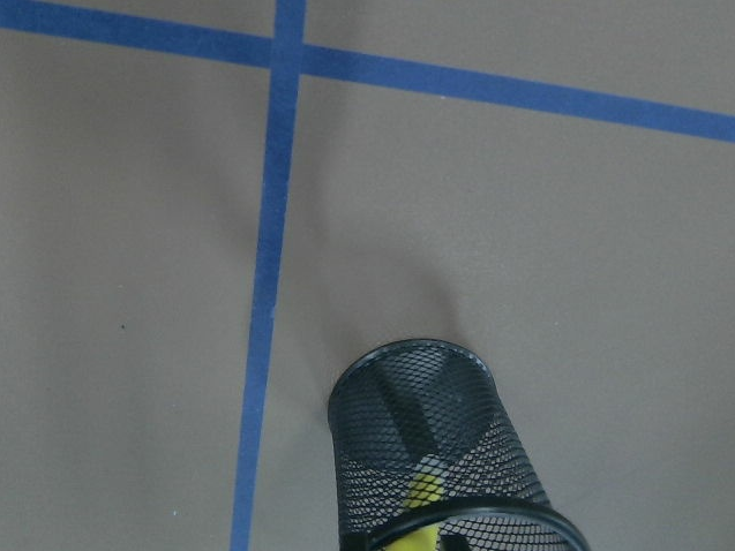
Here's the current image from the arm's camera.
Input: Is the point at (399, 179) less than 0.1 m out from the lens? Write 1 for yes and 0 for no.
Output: 0
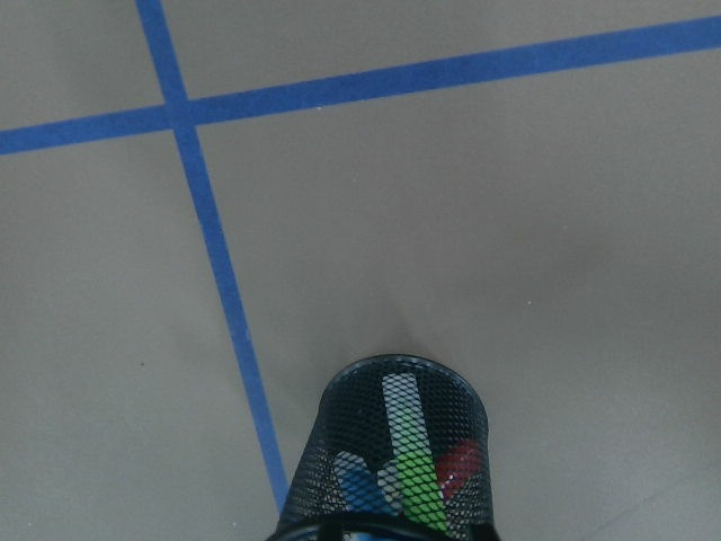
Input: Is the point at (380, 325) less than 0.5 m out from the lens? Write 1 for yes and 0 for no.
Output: 1
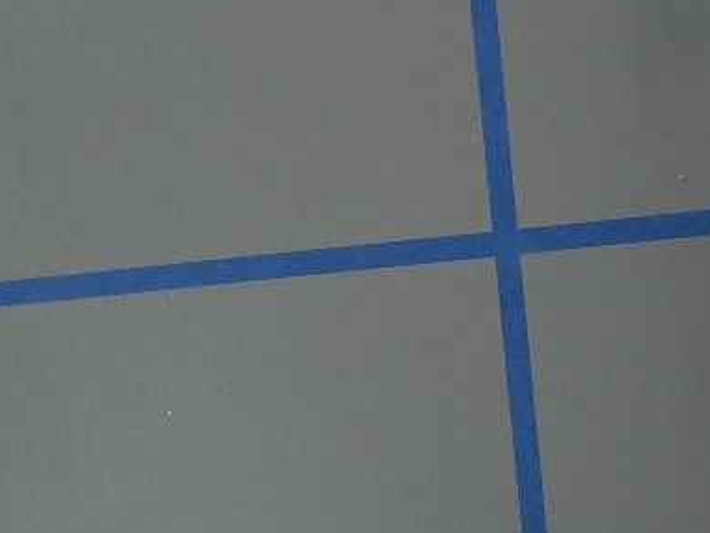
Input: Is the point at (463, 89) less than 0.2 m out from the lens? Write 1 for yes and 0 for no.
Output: 0
